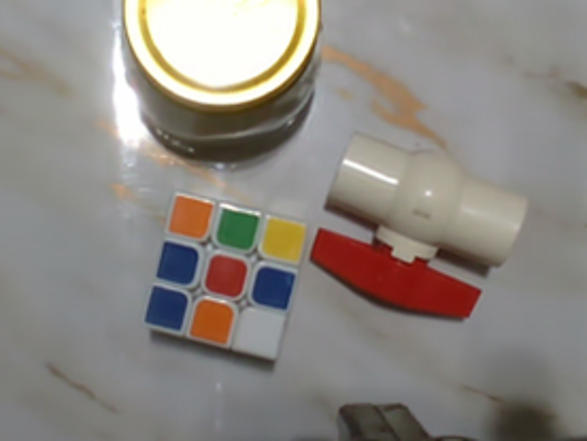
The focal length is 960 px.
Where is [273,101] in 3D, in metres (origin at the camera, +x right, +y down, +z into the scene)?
(-0.007, -0.044, 0.355)

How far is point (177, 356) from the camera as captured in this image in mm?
420

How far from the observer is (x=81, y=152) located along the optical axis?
419mm

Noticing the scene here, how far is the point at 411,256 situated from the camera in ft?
1.340

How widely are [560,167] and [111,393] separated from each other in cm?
22.1

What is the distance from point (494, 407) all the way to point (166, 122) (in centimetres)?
18.9

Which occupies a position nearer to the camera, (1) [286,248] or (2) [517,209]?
(1) [286,248]

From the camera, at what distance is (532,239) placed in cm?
43.4

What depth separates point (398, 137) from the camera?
43.1cm

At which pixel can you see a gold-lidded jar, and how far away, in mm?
(224, 26), 341 mm

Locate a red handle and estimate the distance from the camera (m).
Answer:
[394, 278], 0.413 m

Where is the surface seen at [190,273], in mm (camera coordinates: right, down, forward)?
(-40, 21, 368)

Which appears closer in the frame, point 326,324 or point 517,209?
point 517,209

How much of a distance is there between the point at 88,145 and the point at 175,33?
0.100 meters

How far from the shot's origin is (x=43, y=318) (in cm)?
41.6

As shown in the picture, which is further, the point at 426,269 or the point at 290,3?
the point at 426,269

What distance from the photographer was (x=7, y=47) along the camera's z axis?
41.8 cm

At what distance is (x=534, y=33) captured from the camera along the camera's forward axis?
43.7 cm

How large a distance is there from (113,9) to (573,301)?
0.787 feet
